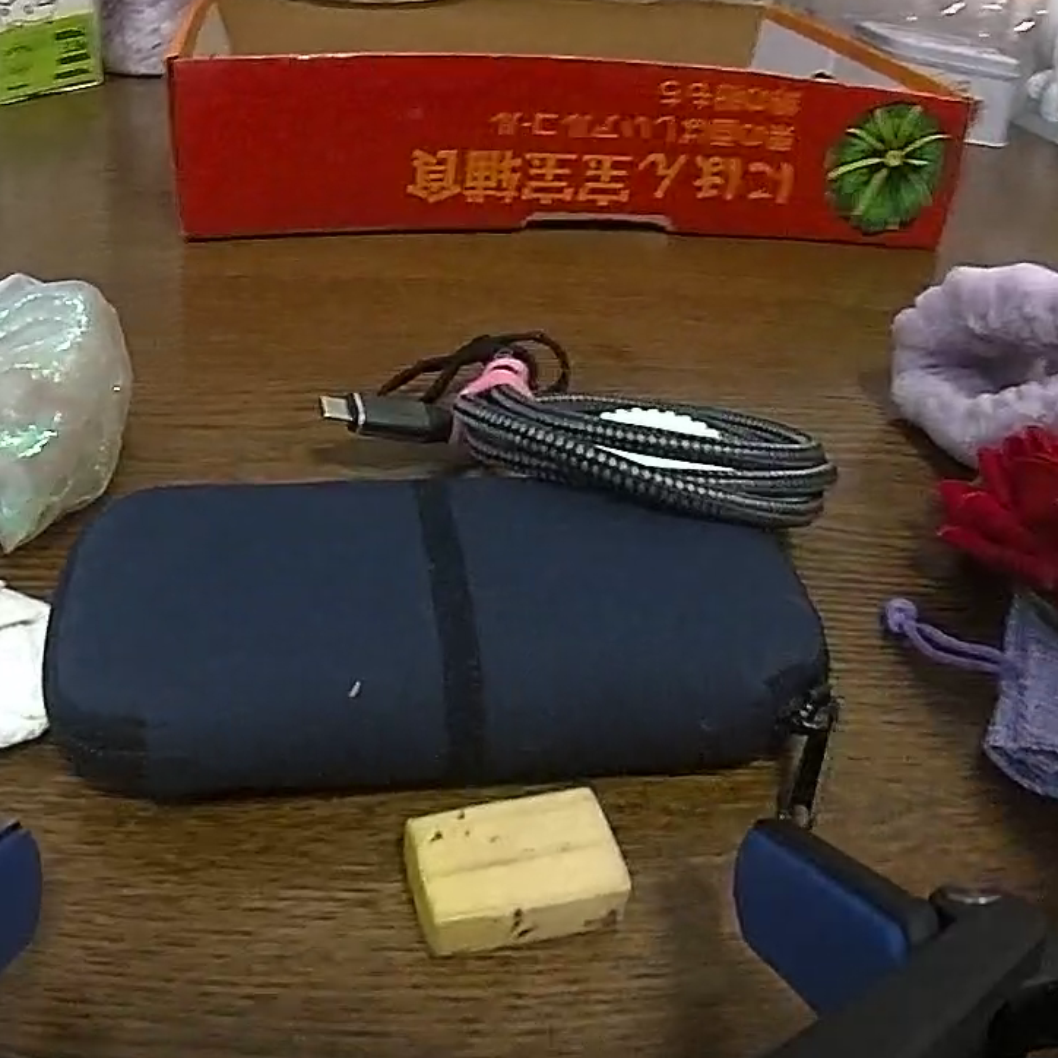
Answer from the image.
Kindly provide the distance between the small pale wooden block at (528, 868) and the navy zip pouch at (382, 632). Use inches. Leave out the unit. 1.8
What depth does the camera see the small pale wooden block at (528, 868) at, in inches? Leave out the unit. 6.3
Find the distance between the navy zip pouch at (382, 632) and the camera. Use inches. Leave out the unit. 7.1
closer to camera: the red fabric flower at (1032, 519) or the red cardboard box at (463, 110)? red fabric flower
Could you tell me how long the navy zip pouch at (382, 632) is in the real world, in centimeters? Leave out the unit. 13.7
